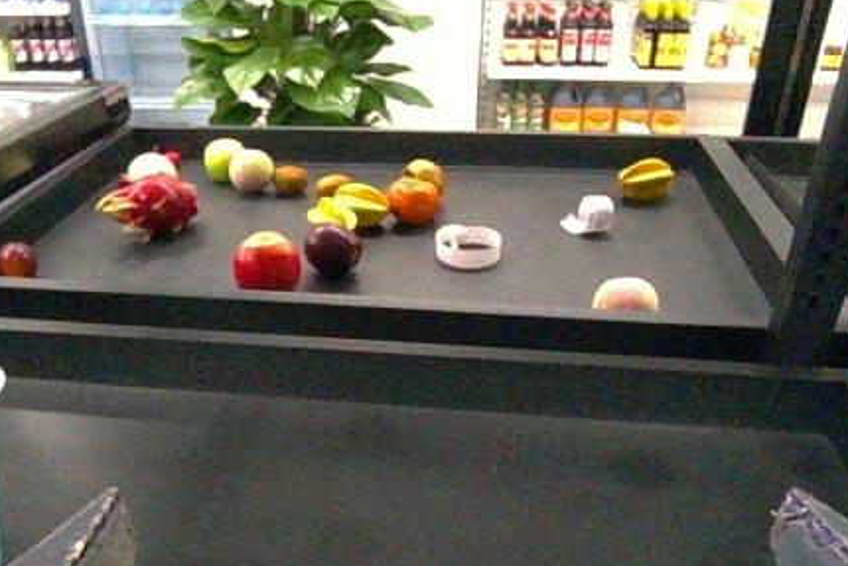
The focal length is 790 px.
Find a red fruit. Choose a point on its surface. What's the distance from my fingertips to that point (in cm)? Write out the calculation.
Where the fingertips would meet: pixel (433, 509), depth ≈ 10.0 cm
Red fruit: pixel (158, 204), depth ≈ 124.7 cm
Forward = object depth − fingertip depth = 124.7 − 10.0 = 114.7 cm
Right of the fingertips ≈ -34.6 cm
Down from the fingertips ≈ -22.7 cm
Straight-line distance = √(forward² + right² + down²) = √(114.7² + (-34.6)² + (-22.7)²) = 121.9 cm
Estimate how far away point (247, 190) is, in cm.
143.5
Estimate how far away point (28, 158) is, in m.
1.354
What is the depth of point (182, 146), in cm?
161.1
